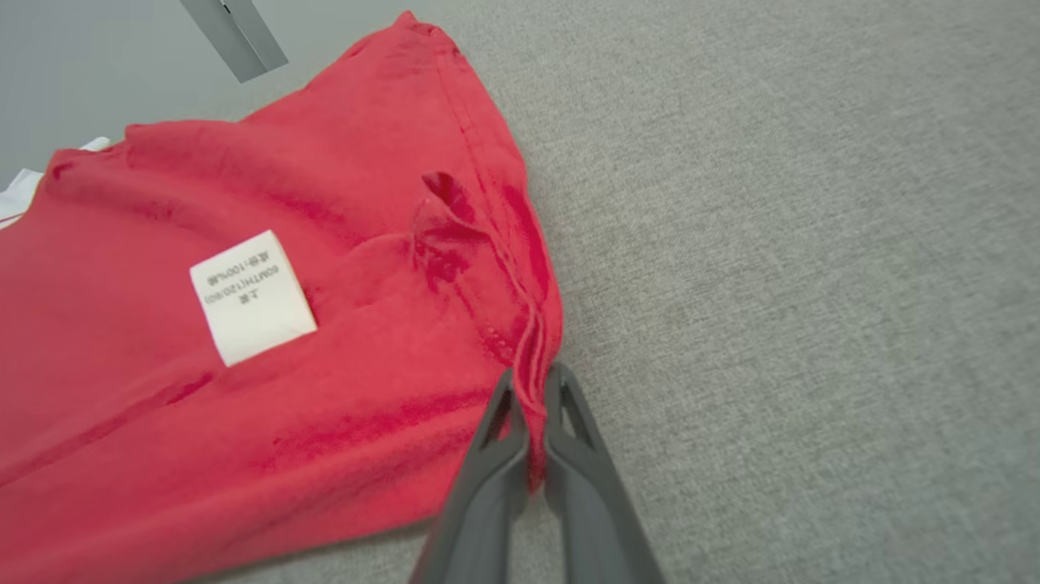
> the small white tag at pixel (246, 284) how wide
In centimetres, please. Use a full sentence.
The true width of the small white tag at pixel (246, 284) is 2.7 centimetres.
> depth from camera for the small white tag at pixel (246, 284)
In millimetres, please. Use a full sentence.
The small white tag at pixel (246, 284) appears at a camera distance of 129 millimetres.
